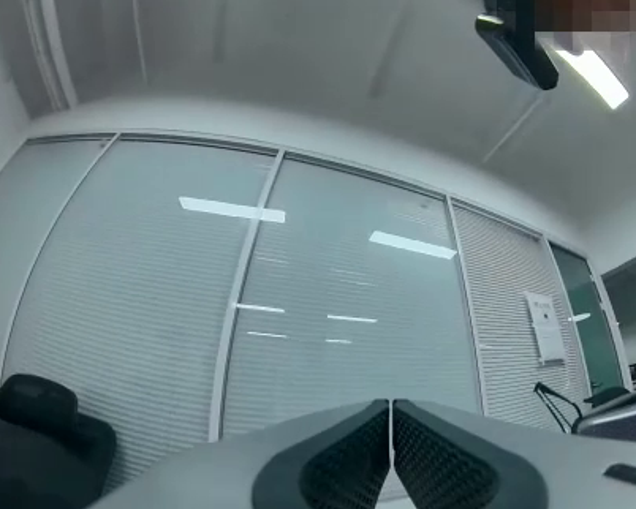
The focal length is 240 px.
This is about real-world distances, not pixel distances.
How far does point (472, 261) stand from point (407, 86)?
6.061 feet

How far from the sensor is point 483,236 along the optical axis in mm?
1336

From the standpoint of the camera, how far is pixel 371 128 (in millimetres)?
1732

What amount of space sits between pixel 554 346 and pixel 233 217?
1.971m

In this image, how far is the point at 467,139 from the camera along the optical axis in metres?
2.053

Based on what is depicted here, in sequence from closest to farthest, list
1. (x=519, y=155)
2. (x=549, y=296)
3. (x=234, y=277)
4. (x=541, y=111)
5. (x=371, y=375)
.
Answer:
(x=371, y=375), (x=234, y=277), (x=549, y=296), (x=541, y=111), (x=519, y=155)

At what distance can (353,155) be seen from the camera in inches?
59.12

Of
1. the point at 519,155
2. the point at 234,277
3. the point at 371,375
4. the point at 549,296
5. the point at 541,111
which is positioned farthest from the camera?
the point at 519,155

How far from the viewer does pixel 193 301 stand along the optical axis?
35.67 inches

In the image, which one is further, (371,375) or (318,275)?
(318,275)

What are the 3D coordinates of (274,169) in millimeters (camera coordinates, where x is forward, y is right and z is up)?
(1301, -240, 448)

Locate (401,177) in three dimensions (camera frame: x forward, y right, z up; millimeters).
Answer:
(1422, 497, 496)

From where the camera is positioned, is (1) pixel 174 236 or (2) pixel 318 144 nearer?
(1) pixel 174 236

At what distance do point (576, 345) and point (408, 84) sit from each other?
2.686 m

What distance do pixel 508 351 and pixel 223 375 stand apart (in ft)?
4.366

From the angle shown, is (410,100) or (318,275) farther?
(410,100)

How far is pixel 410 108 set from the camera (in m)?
2.099

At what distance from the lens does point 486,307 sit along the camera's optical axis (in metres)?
1.043

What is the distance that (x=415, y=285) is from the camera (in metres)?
1.065

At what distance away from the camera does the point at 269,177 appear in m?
1.267

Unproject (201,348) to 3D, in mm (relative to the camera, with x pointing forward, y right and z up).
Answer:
(822, -429, -319)

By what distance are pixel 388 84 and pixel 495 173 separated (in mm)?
1362

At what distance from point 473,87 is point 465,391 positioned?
2.637 meters
